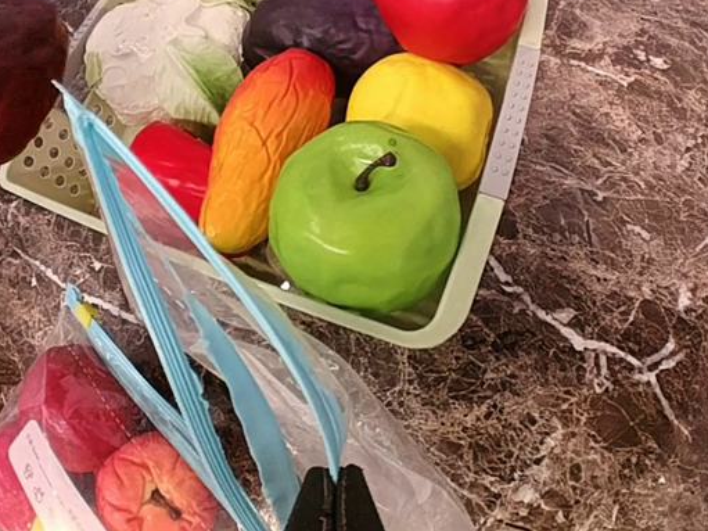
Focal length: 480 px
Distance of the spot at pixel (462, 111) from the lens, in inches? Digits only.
8.1
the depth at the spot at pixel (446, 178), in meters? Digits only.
0.173
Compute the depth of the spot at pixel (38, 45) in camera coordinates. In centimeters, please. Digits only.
15.7
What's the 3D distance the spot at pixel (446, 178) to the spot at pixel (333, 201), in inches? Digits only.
1.7
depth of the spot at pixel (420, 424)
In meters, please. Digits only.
0.238
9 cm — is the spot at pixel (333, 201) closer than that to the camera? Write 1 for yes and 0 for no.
0
